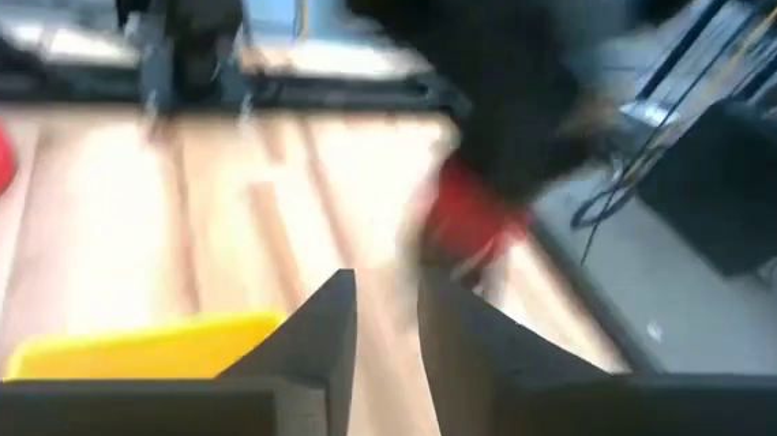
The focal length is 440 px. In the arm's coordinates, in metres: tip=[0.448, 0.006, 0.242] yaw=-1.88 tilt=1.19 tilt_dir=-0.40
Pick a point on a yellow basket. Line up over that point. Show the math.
Yellow basket: at (186, 350)
Spot straight below the gripper: below the picture
Offset right in the picture ≈ -0.075 m
Offset up in the picture ≈ 0.079 m
Picture right, in the arm's axes = (cos(yaw), sin(yaw)) = (cos(-1.88), sin(-1.88)) = (-0.304, -0.953)
Picture up, in the arm's axes = (-sin(yaw), cos(yaw)) = (0.953, -0.304)
Move = offset right × picture right + offset up × picture up = -0.075 × (-0.304, -0.953) + 0.079 × (0.953, -0.304) = (0.098, 0.047) m
Target = tip + move = (0.448, 0.006) + (0.098, 0.047) = (0.546, 0.053) m
Distance to move = √(0.098² + 0.047²) = 0.109 m
Lined up already (within 0.02 m)? 0.109 ≥ 0.02, so no
